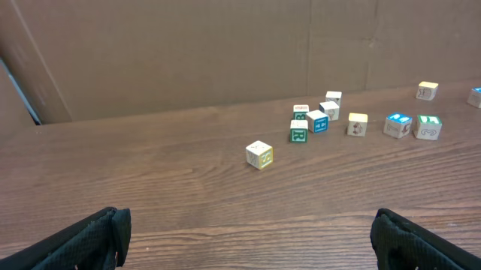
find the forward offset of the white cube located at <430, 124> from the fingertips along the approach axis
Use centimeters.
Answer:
Roughly 29.4 cm ahead of the tips.
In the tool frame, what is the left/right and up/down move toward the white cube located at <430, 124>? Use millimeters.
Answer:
Go 310 mm to the right and 85 mm down.
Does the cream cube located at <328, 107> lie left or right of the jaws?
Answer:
Easy: right.
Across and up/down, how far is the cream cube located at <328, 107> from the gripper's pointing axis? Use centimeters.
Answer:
The in-plane displacement from the gripper axis to the cream cube located at <328, 107> amounts to 17.2 cm to the right and 9.1 cm down.
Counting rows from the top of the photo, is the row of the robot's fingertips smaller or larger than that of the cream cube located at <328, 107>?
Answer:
The row number is larger for the robot's fingertips.
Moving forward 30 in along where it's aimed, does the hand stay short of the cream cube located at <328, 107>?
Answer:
no
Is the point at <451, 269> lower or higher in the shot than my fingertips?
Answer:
In the shot, the point at <451, 269> appears lower than the fingertips.
